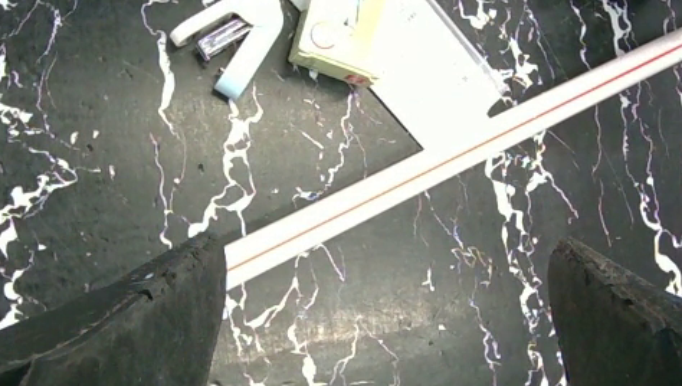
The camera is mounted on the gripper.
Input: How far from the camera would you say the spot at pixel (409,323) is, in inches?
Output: 17.0 in
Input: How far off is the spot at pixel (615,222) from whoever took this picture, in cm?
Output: 48.3 cm
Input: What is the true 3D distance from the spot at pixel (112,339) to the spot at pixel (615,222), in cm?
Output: 46.6 cm
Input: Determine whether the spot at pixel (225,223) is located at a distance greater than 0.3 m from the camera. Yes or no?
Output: Yes
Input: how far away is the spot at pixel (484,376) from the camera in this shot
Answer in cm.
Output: 44.7 cm
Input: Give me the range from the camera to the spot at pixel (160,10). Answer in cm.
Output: 38.9 cm
